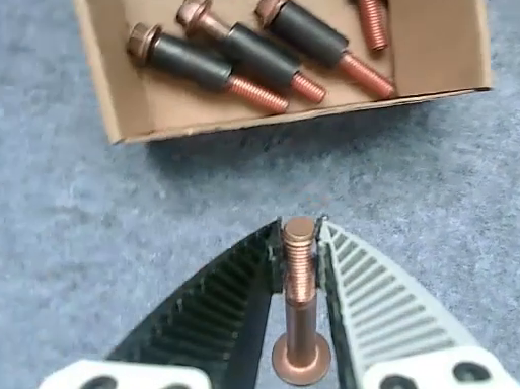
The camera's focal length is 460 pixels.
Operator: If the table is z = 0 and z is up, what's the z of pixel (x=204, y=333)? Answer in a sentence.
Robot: Its height is 5.7 inches.
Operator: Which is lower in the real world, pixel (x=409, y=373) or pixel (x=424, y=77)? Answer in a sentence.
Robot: It's pixel (x=424, y=77).
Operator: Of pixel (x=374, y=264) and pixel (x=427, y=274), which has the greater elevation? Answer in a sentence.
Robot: Pixel (x=374, y=264) is higher.
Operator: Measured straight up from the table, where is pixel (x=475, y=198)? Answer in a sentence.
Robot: Its height is 0.0 inches.
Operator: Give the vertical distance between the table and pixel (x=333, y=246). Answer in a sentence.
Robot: It's 4.7 inches up.
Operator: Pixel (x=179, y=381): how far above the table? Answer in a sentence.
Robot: Its height is 6.3 inches.
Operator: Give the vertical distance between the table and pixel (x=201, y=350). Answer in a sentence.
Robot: Its height is 5.9 inches.
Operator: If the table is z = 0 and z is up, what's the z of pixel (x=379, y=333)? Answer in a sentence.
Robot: Its height is 5.9 inches.
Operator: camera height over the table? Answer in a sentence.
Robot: The camera is at 9.1 inches.
